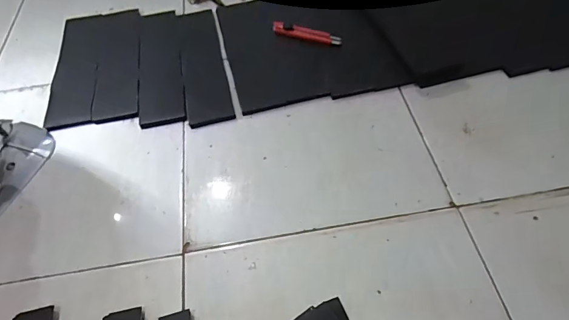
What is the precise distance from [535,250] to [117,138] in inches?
26.27

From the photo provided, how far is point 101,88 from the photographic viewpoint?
0.692 metres

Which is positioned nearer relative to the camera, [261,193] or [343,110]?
[261,193]

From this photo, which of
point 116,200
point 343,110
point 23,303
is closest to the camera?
point 23,303

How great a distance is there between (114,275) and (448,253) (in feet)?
1.504

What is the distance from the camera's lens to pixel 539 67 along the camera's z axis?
2.180 ft

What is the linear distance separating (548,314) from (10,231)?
743mm

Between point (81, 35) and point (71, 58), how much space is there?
3.02 inches

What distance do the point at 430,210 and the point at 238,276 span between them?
0.291m

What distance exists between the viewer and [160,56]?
74.0 centimetres

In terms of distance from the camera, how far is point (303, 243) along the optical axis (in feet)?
1.656

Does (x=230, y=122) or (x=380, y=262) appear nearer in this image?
(x=380, y=262)

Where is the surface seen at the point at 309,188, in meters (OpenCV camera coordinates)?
(0.038, 0.044, 0.555)

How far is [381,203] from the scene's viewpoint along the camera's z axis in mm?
532

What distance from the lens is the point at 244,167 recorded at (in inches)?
23.13

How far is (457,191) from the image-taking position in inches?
21.29

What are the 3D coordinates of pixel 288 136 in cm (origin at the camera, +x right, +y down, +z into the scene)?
(0.7, -4.1, 61.7)

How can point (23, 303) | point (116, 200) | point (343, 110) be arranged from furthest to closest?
point (343, 110)
point (116, 200)
point (23, 303)

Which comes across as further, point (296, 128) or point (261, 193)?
point (296, 128)

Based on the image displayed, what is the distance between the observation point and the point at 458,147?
0.582m

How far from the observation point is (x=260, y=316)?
1.499 ft

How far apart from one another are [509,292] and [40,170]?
0.723 m

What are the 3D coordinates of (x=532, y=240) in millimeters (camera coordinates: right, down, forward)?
(335, 109, 487)
